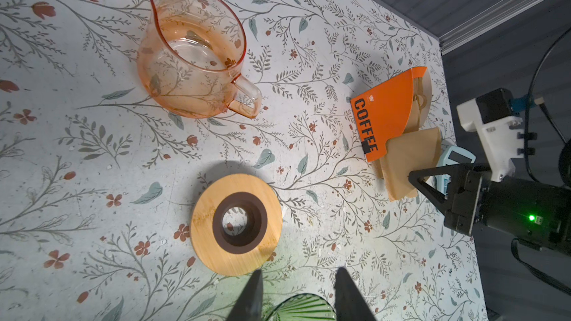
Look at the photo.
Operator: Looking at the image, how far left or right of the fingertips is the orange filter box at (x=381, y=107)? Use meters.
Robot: 0.136 meters right
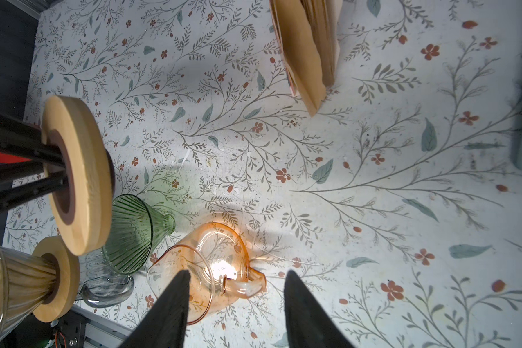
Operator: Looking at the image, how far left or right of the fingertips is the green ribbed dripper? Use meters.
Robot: 0.155 meters left
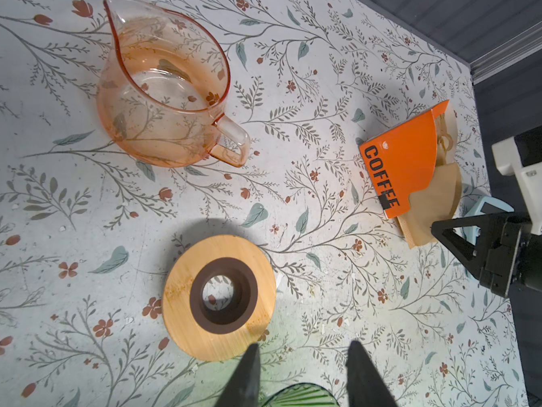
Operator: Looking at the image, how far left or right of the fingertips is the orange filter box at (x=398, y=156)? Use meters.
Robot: 0.128 meters right
